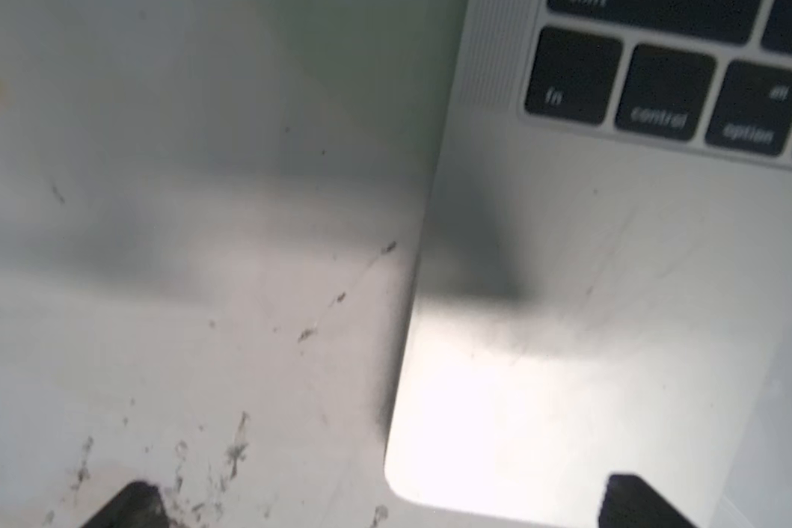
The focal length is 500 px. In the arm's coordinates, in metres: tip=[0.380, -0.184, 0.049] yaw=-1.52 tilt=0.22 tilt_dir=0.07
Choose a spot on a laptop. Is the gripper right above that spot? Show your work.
Laptop: at (573, 403)
Spot straight below the gripper: (384, 376)
Gap right in the picture ≈ 0.046 m
Gap up in the picture ≈ -0.003 m
Picture right, in the arm's axes = (cos(yaw), sin(yaw)) = (cos(-1.52), sin(-1.52)) = (0.051, -0.999)
Picture up, in the arm's axes = (-sin(yaw), cos(yaw)) = (0.999, 0.051)
Move = gap right * picture right + gap up * picture up = 0.046 * (0.051, -0.999) + (-0.003) * (0.999, 0.051) = (-0.001, -0.046) m
New position = tip + move = (0.380, -0.184) + (-0.001, -0.046) = (0.379, -0.230) m
Length of the move = sqrt((-0.001)^2 + (-0.046)^2) = 0.046 m
Lined up (within 0.02 m)? 0.046 >= 0.02, so no
